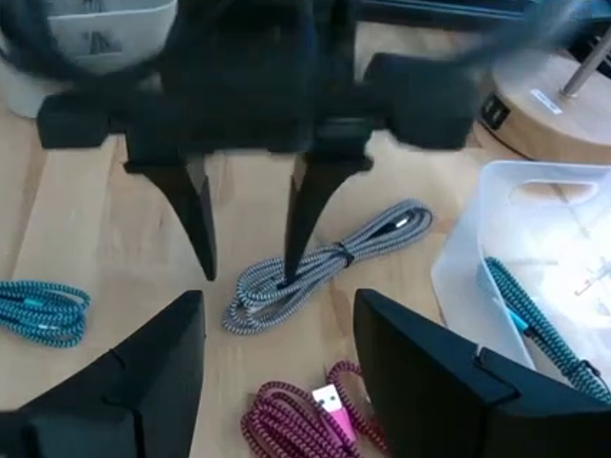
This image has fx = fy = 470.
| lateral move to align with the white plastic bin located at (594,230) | Right by 25.5 centimetres. |
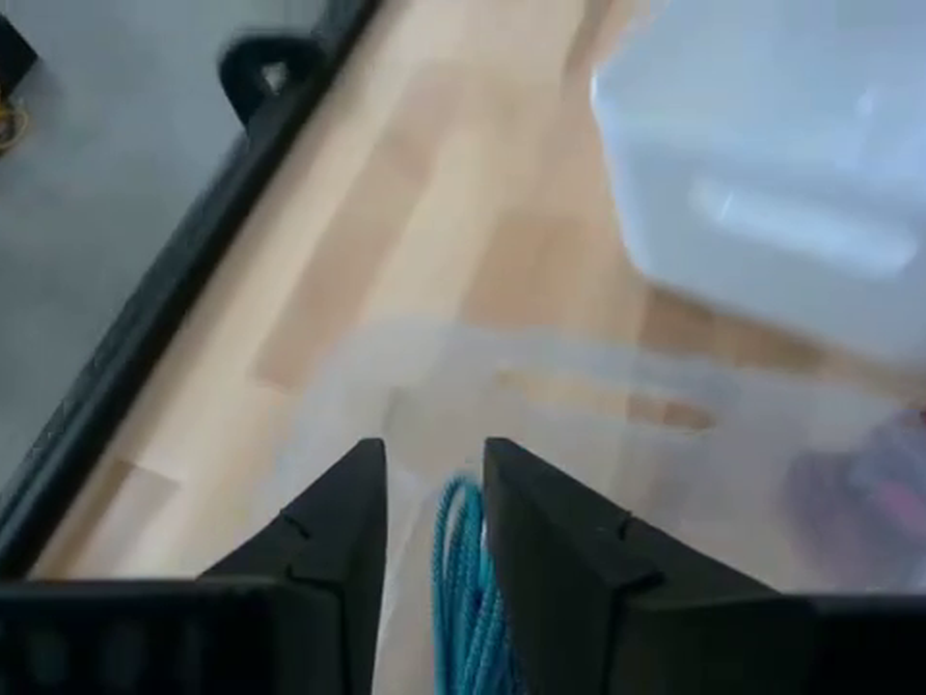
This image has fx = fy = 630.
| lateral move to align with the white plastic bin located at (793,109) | Right by 16.9 centimetres. |
